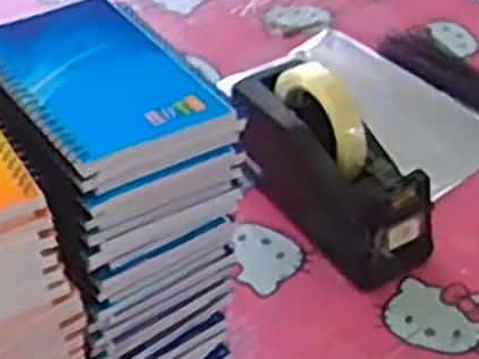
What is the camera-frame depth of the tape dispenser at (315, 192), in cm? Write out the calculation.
Opposite edges: (240, 81), (423, 264)
Actual span across the line of sight ≈ 21.7 cm
Span in the image = √((423 − 240)² + (264 − 81)²) = 259 px
Focal length ≈ 910 px
Depth = focal length × actual span / span in the image = 910 × 21.7 / 259 = 76.2 cm
